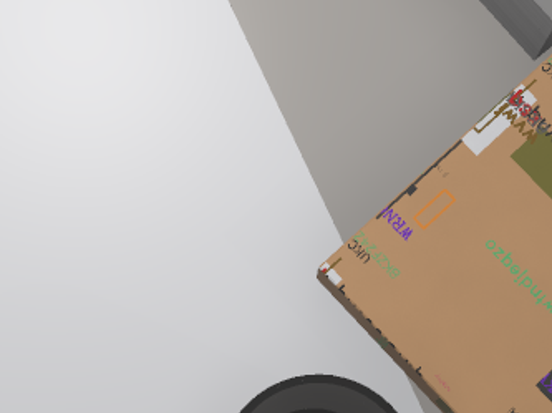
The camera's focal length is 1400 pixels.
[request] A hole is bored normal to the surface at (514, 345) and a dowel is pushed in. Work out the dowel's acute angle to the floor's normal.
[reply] 0 degrees
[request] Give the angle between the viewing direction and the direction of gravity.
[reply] 12 degrees
